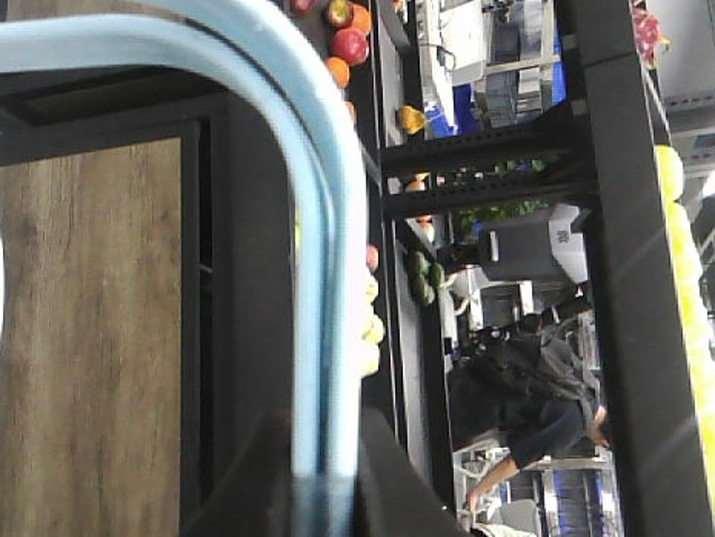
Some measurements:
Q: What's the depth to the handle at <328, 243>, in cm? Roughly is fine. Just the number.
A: 10
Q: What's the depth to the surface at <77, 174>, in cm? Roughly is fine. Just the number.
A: 139
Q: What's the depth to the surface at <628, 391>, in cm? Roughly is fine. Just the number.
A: 135
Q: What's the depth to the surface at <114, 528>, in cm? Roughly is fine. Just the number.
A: 120
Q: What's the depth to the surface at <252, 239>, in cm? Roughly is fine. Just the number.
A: 122
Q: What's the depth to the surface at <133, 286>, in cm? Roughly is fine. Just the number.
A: 129
